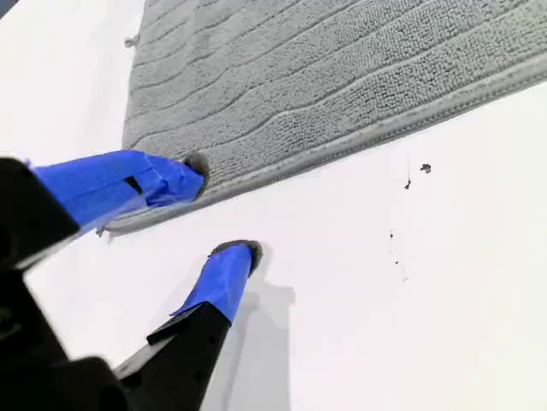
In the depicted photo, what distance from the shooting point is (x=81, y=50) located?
324 mm

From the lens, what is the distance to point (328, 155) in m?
0.16

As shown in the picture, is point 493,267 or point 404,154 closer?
point 493,267

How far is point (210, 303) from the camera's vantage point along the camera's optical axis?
0.338 ft

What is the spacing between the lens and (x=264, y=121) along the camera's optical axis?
7.04 inches

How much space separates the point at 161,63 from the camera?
24.6 cm

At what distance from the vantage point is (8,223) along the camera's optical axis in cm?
6.5

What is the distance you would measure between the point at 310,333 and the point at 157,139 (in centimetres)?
14.2

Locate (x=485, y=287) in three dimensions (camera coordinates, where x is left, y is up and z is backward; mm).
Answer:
(-61, -24, -113)

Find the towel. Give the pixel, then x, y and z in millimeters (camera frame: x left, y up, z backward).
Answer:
(325, 77), at (-21, 55, -168)

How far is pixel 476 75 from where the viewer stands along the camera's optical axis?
0.13 m

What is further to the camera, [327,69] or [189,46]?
[189,46]

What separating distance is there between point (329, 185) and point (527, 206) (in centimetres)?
6.6

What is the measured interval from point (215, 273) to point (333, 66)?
0.341 feet

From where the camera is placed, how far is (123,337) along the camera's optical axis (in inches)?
7.32

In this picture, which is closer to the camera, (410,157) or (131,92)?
(410,157)

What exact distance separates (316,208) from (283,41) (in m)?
0.09

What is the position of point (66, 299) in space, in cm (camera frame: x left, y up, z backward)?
(11.9, -5.3, -22.0)
